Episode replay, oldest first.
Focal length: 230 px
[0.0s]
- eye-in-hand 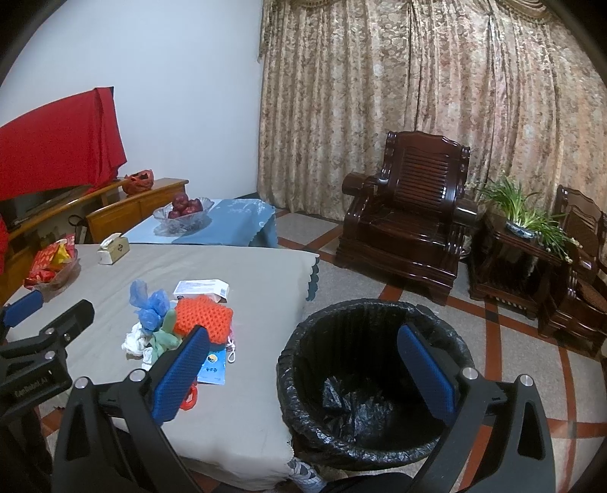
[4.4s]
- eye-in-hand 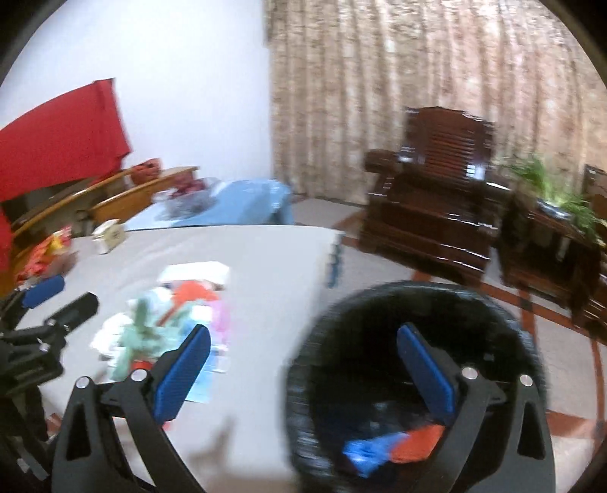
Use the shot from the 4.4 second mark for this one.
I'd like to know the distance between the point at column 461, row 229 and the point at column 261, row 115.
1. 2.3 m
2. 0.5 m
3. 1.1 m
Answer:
1
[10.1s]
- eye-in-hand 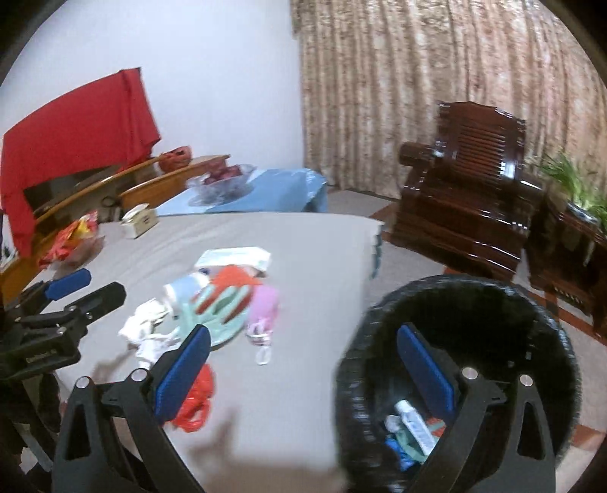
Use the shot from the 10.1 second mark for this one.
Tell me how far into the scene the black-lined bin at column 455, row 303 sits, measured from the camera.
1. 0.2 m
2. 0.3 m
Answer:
2
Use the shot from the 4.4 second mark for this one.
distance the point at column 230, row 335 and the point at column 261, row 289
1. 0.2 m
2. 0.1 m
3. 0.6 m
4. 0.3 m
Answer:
2
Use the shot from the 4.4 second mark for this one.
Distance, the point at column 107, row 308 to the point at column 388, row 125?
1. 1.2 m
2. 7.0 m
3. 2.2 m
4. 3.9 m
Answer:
3
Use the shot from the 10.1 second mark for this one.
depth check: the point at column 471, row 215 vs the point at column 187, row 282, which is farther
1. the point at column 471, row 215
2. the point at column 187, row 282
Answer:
1
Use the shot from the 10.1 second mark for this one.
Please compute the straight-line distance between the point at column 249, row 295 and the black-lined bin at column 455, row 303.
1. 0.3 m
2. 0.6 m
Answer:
1
